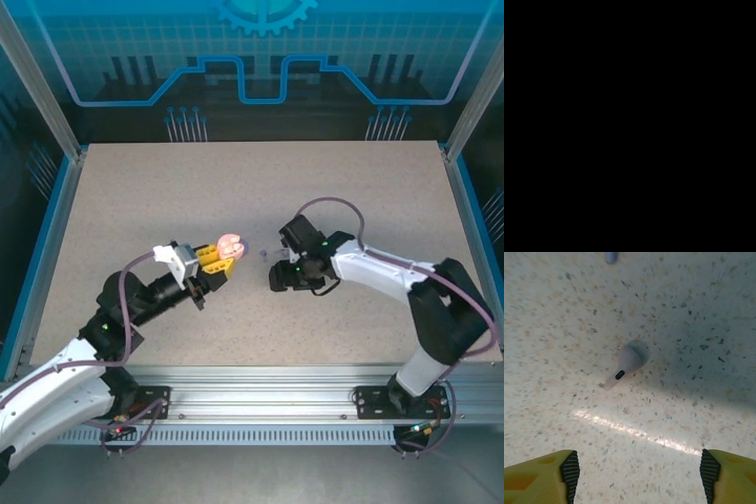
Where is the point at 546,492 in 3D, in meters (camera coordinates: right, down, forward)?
(-0.025, 0.034, 0.064)

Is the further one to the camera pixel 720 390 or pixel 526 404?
pixel 526 404

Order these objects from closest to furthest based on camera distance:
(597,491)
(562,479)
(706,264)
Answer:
(562,479), (706,264), (597,491)

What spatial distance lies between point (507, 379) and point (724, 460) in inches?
6.60

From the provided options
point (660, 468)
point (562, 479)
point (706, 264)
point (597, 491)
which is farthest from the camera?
point (597, 491)

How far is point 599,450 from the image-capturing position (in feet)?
0.520

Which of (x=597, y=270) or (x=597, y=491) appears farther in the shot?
(x=597, y=491)

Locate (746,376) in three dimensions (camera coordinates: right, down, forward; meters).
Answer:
(0.066, -0.001, 0.118)

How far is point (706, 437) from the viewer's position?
0.432 ft

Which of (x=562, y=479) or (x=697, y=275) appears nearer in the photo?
(x=562, y=479)

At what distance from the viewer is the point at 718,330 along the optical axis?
119mm

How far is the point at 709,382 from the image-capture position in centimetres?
12.5

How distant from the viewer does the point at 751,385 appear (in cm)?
11.8

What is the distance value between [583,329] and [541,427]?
87 mm

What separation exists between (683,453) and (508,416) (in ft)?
0.474

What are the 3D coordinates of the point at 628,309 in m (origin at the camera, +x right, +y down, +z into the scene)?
(-0.001, -0.042, 0.133)

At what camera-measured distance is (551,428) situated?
0.556 feet

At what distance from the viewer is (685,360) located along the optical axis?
127 mm

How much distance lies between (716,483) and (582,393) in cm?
10.6

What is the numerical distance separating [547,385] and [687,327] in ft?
0.356

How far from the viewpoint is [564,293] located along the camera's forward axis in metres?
0.144

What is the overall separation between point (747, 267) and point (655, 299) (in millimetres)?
50

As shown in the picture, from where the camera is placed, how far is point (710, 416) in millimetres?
129
